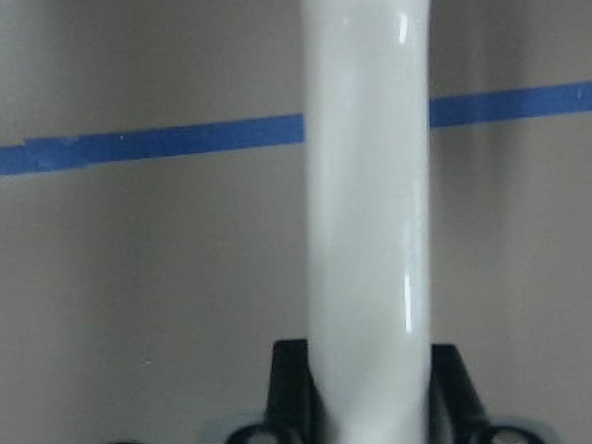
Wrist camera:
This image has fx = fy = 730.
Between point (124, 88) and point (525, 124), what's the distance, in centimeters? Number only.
12

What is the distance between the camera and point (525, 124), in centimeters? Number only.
23

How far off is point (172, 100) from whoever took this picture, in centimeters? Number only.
22

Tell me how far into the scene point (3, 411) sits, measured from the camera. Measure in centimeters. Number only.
29

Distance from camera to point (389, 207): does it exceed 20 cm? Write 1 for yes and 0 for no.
0

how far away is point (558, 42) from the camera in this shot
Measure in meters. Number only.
0.22

